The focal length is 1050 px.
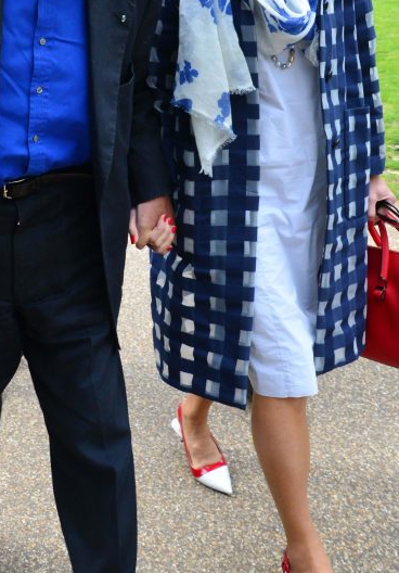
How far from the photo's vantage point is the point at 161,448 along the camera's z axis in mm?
3581

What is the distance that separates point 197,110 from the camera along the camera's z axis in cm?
249

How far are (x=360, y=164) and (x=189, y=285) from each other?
0.54 metres

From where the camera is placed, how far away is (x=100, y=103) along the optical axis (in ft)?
7.32

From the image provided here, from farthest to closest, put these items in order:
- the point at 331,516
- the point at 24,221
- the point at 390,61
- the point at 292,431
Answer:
the point at 390,61 → the point at 331,516 → the point at 292,431 → the point at 24,221

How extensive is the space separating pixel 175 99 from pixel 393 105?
628 centimetres

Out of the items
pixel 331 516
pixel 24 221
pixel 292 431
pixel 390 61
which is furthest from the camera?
pixel 390 61

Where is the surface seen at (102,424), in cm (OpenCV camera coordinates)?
(-22, 32, 246)

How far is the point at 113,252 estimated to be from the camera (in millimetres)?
2401

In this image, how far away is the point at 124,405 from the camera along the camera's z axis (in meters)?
2.54

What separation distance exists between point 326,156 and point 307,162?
0.06 m

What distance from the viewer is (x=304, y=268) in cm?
274

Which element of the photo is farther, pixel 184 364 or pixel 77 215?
pixel 184 364

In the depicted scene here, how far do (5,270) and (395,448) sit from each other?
1727 millimetres

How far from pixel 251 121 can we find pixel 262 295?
439mm

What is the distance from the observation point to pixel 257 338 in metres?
2.66

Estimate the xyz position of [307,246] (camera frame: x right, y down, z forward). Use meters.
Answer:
(0.28, -0.10, 2.72)

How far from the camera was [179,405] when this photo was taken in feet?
12.7

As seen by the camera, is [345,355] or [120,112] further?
[345,355]

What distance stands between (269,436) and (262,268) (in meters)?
0.42

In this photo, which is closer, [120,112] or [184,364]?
[120,112]

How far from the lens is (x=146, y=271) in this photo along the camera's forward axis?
5.47 metres

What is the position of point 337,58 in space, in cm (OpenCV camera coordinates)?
(34, -56, 257)
